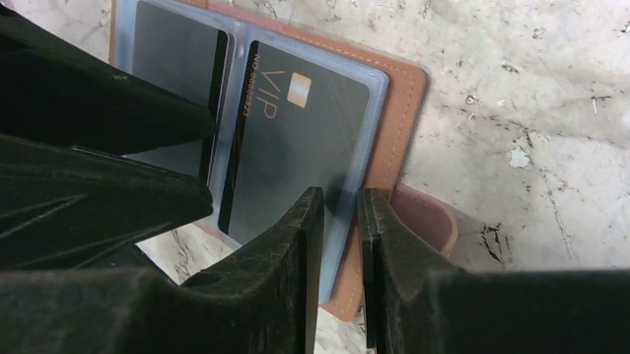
Q1. gripper to the card holder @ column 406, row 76: go left or go right? Tell me briefly.
A1. Hmm, right.

